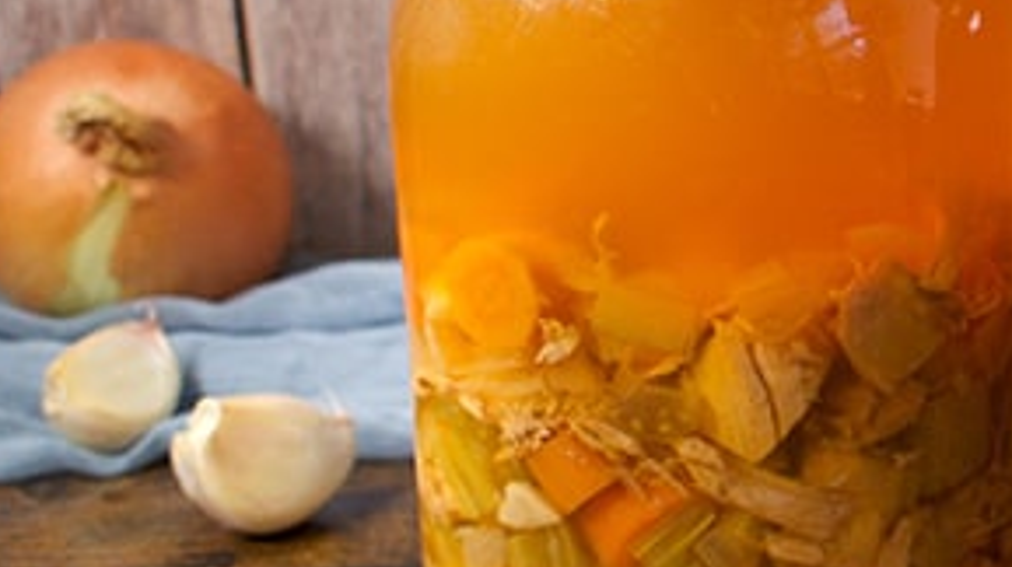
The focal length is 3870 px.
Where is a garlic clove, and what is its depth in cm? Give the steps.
Pixel: (260, 460)
Opposite edges: (173, 463), (351, 456)
Apparent size = √((351 - 173)² + (463 - 456)²) = 178 px
True size ≈ 3.3 cm
Distance from the camera = focal length · true size / apparent size = 3870 · 3.3 / 178 = 71.7 cm
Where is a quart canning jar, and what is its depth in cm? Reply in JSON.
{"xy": [719, 225], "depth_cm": 56.5}
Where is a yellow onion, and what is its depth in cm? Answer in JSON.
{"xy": [124, 180], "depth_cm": 82.2}
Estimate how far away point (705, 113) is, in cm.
56.1
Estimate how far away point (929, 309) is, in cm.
58.3
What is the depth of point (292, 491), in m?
0.72
